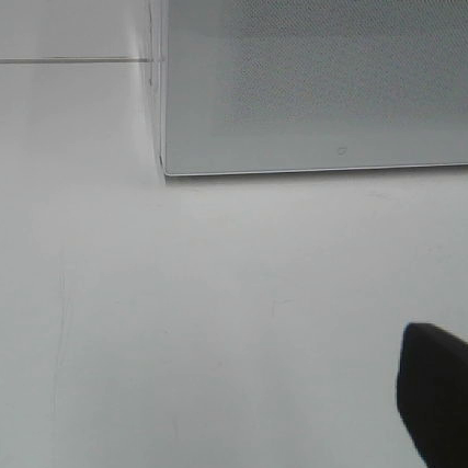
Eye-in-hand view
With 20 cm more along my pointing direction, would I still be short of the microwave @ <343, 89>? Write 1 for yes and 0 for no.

1

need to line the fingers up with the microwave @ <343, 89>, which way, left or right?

right

